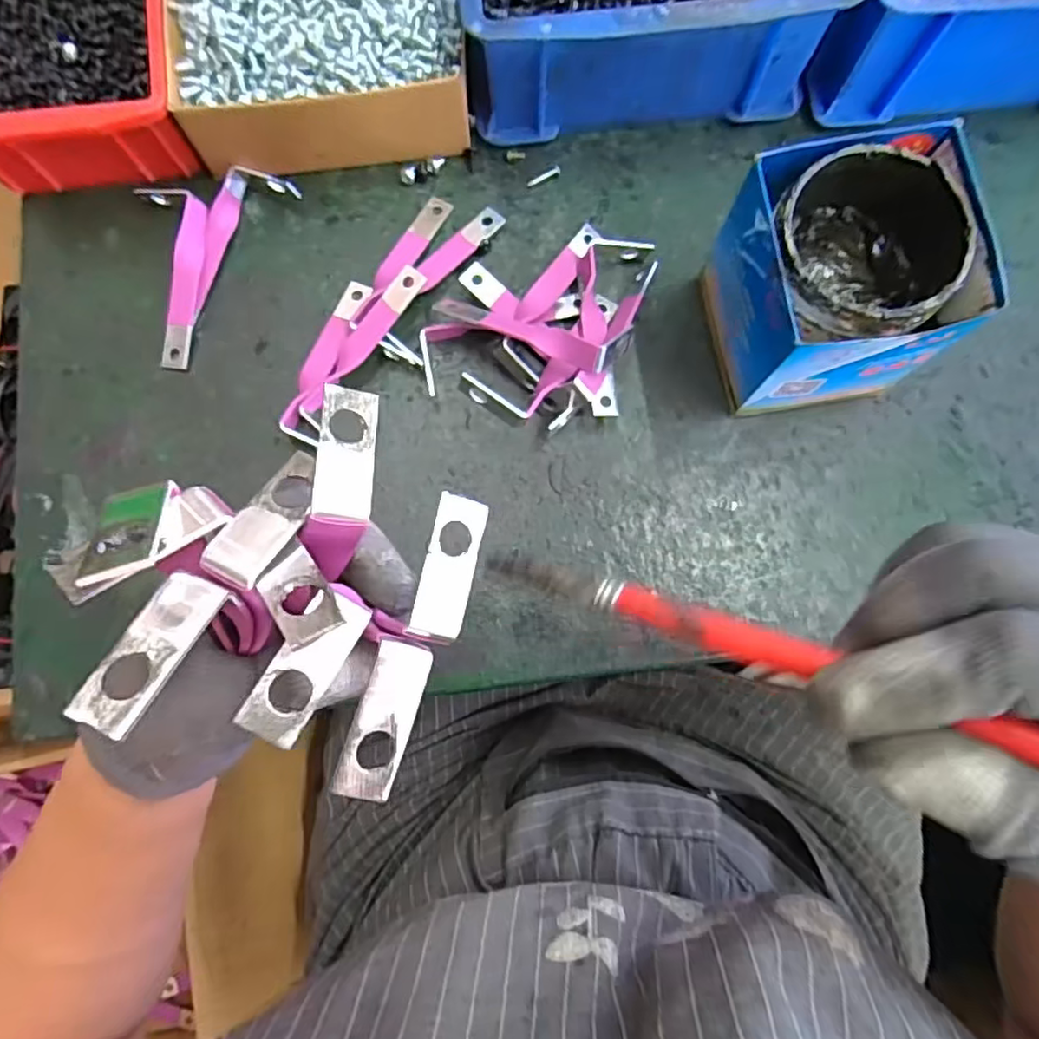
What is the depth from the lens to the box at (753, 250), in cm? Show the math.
Edge pixels: (702, 300), (993, 232)
Actual size across the line of sight ≈ 15.3 cm
Size in the image = √((993 - 702)² + (300 - 232)²) = 299 px
Focal length ≈ 640 px
Depth = focal length · actual size / size in the image = 640 · 15.3 / 299 = 32.7 cm
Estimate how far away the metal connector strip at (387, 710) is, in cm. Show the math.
Edge pixels: (408, 643), (355, 799)
Actual size across the line of sight ≈ 4.3 cm
Size in the image = √((408 - 355)² + (799 - 643)²) = 165 px
Depth = focal length · actual size / size in the image = 640 · 4.3 / 165 = 16.7 cm
